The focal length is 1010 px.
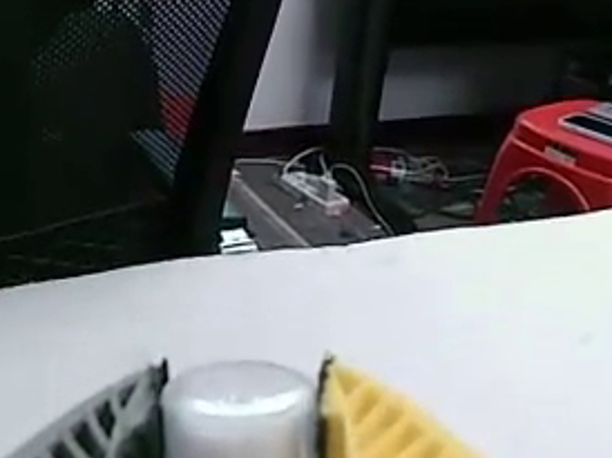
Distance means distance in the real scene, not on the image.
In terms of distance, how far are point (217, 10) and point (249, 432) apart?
1.650 feet

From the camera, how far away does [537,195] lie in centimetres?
177.2

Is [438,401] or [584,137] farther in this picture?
[584,137]

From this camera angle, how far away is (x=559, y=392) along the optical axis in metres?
0.419

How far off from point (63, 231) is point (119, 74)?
11.8cm

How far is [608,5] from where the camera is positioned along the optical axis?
254.5 centimetres

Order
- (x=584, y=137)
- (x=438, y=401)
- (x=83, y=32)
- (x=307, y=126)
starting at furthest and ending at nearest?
1. (x=307, y=126)
2. (x=584, y=137)
3. (x=83, y=32)
4. (x=438, y=401)

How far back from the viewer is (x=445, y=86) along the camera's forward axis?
8.417ft

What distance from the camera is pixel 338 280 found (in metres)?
0.486

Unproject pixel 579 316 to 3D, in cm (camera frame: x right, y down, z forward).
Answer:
(12.8, 4.1, 47.8)

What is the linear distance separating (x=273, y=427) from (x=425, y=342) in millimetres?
327

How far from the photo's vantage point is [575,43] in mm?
2527

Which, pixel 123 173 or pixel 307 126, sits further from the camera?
pixel 307 126

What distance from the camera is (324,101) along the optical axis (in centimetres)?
251.6

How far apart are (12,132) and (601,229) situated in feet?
1.125

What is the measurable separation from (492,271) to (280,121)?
2007 millimetres

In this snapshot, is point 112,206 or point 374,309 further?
point 112,206

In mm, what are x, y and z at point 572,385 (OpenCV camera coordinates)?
(111, 65, 425)

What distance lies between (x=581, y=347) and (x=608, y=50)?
218.5cm

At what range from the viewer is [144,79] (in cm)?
61.0

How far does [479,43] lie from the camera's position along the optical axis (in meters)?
2.446

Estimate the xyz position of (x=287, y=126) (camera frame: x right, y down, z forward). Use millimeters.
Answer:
(-47, -256, 2492)

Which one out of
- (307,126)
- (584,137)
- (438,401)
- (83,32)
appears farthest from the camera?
(307,126)
